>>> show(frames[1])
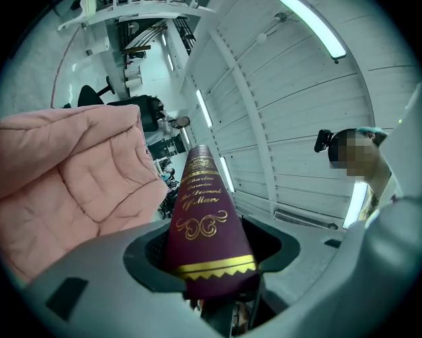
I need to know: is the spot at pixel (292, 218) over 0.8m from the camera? yes
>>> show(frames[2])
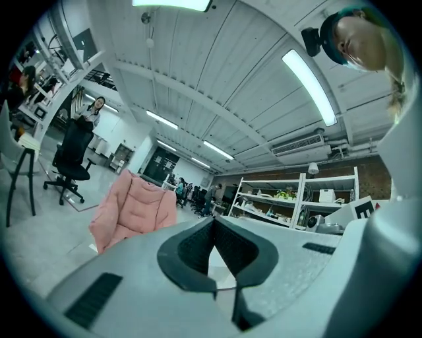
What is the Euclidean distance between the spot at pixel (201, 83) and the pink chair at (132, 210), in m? 2.42m
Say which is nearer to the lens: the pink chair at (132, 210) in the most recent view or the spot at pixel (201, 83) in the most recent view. the pink chair at (132, 210) in the most recent view
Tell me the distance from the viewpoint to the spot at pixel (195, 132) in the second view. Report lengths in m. 3.70m
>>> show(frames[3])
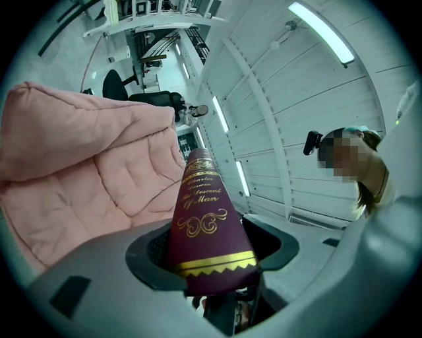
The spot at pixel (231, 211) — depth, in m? 0.09m
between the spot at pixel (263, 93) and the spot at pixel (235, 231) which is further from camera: the spot at pixel (263, 93)
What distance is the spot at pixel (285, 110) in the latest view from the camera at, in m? 1.54m
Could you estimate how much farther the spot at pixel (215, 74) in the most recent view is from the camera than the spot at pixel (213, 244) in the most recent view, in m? 2.70m
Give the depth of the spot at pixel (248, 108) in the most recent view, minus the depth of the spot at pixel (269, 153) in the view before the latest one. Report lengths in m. -0.59m
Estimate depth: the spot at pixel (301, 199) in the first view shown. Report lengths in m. 1.67m
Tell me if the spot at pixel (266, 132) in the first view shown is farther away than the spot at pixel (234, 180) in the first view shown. no
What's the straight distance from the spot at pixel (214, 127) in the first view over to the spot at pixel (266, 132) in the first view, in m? 1.96m
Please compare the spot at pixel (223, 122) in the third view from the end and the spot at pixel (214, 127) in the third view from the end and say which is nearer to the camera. the spot at pixel (223, 122) in the third view from the end
